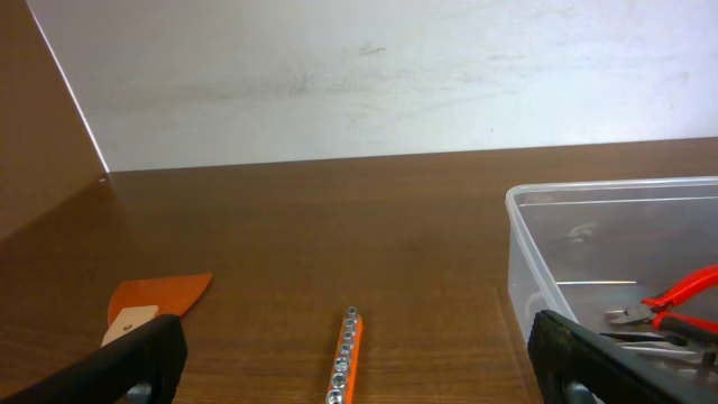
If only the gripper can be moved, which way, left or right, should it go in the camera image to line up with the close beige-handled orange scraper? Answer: left
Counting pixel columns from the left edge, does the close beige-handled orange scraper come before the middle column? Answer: yes
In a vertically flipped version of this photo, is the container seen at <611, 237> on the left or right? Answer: right
